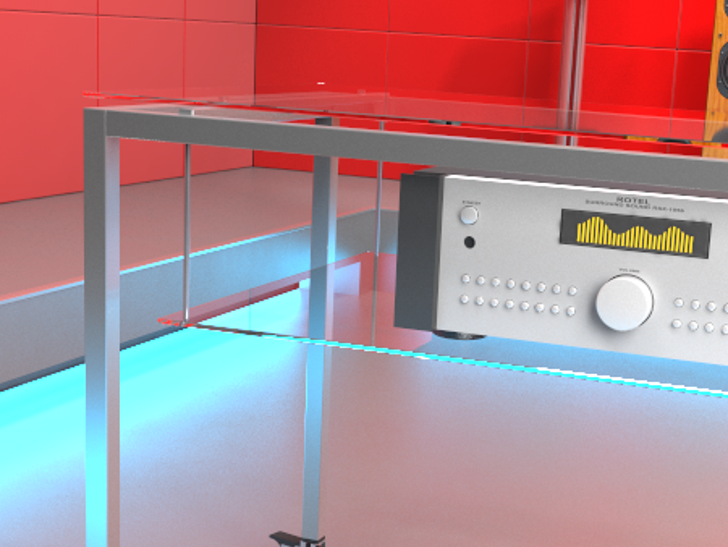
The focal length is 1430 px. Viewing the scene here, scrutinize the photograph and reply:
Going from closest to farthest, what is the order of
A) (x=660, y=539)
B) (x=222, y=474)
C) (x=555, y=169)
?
1. (x=555, y=169)
2. (x=660, y=539)
3. (x=222, y=474)

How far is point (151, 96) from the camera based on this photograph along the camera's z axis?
1.37 meters

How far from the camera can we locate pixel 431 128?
16.3 ft

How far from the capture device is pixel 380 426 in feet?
9.28

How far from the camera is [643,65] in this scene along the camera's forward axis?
4.67m

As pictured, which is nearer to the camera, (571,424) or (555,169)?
(555,169)

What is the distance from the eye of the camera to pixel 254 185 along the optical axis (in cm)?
468

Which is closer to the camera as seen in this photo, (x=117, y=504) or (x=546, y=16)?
(x=117, y=504)

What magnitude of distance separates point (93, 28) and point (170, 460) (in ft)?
6.68

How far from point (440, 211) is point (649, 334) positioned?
22 cm

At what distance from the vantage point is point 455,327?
1322mm

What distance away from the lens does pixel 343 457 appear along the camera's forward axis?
261cm

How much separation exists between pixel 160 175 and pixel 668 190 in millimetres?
3526

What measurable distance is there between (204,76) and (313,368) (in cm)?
309

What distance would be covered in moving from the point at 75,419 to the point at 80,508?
0.53 m

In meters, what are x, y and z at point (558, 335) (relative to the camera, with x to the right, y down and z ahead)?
(0.18, 0.06, 1.28)

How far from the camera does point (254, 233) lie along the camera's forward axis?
3.61 metres

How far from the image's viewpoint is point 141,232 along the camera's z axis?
11.6 ft

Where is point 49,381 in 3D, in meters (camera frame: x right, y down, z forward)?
(-0.66, 0.23, 3.08)

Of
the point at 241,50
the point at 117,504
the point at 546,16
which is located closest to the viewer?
the point at 117,504

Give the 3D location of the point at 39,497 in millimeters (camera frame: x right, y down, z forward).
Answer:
(-520, 362, 2331)

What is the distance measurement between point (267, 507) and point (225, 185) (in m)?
2.43

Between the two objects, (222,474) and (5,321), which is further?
(5,321)
